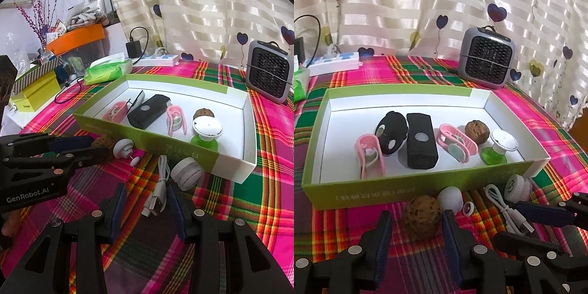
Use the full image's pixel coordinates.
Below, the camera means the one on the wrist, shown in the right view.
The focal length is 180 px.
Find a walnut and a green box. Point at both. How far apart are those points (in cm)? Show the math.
Walnut: at (422, 217), depth ≈ 11.7 cm
Green box: at (387, 192), depth ≈ 13.0 cm
Offset across the image ≈ 2.9 cm
Depth offset = 13.0 - 11.7 = 1.3 cm
Total distance = √(offset across the image² + depth offset²) = √(2.9² + 1.3²) = 3.2 cm
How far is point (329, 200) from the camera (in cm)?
12.1
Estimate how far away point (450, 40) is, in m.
0.42
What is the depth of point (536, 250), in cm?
9.3
